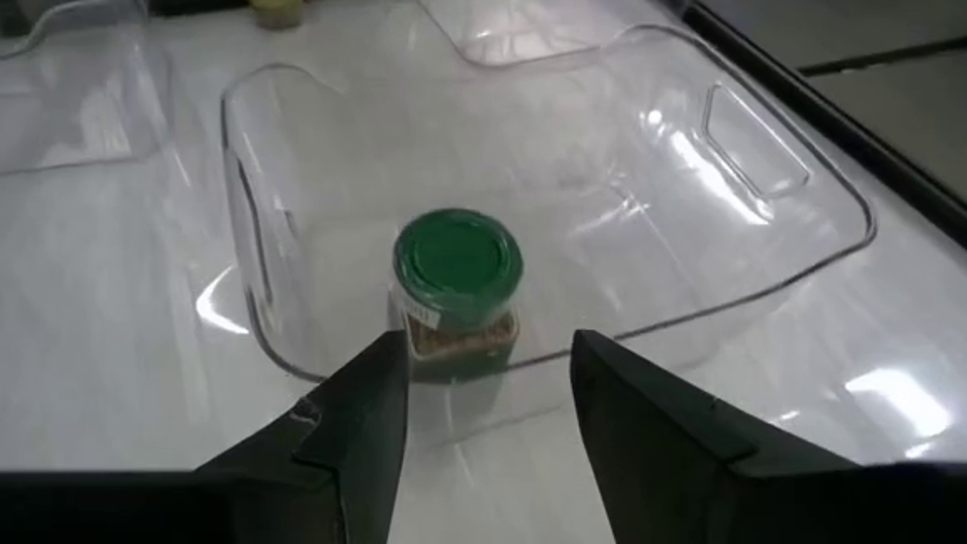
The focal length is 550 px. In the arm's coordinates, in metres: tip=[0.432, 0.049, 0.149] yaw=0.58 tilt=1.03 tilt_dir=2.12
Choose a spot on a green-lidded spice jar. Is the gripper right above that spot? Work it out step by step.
Green-lidded spice jar: pixel (459, 263)
Where the gripper would land: (456, 541)
Offset right in the picture ≈ -0.006 m
Offset up in the picture ≈ 0.062 m
Picture right, in the arm's axes = (cos(yaw), sin(yaw)) = (cos(0.58), sin(0.58)) = (0.836, 0.548)
Picture up, in the arm's axes = (-sin(yaw), cos(yaw)) = (-0.548, 0.836)
Move = offset right × picture right + offset up × picture up = -0.006 × (0.836, 0.548) + 0.062 × (-0.548, 0.836) = (-0.039, 0.049) m
Target = tip + move = (0.432, 0.049) + (-0.039, 0.049) = (0.393, 0.098) m
Length of the move = √((-0.039)² + 0.049²) = 0.063 m
Lined up (within 0.02 m)? 0.063 ≥ 0.02, so no
